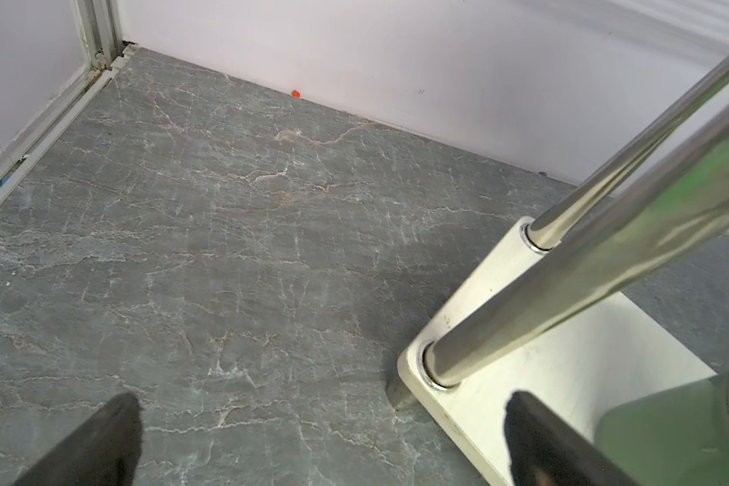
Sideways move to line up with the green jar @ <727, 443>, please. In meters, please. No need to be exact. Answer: Right by 0.19 m.
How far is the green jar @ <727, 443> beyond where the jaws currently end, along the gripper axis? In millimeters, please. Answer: 40 mm.
